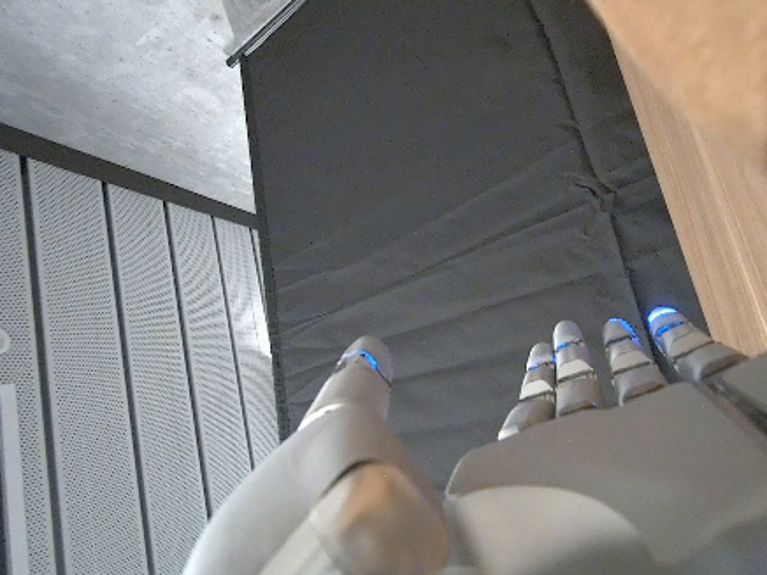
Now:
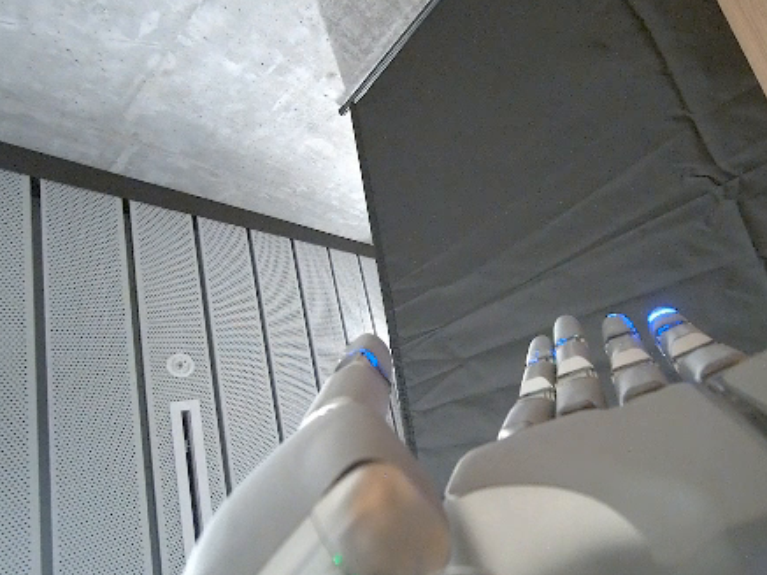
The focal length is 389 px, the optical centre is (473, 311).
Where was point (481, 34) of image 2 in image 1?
[388, 7]
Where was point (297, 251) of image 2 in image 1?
[171, 217]
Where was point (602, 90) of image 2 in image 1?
[502, 88]
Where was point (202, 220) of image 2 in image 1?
[36, 163]
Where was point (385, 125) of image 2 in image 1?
[277, 86]
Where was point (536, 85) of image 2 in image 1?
[439, 71]
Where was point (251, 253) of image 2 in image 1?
[107, 213]
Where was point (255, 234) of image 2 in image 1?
[114, 190]
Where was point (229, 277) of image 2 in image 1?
[71, 240]
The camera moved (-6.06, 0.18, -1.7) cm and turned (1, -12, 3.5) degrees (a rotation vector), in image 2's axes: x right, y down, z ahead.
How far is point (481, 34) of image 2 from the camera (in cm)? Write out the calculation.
In image 1: (388, 7)
Lens distortion: small, but non-square pixels can throw off triangulation
Estimated depth ≈ 91.2 cm
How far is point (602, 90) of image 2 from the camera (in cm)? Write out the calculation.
In image 1: (502, 88)
Lens distortion: small, but non-square pixels can throw off triangulation
Estimated depth ≈ 72.1 cm
